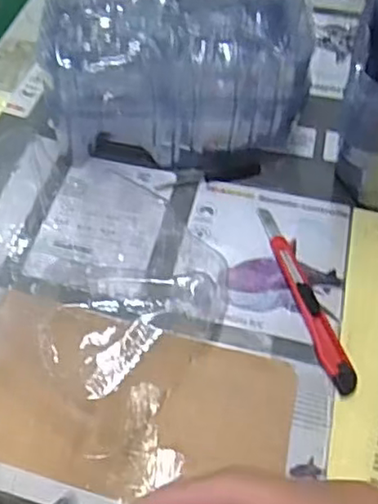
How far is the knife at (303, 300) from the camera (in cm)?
43.9
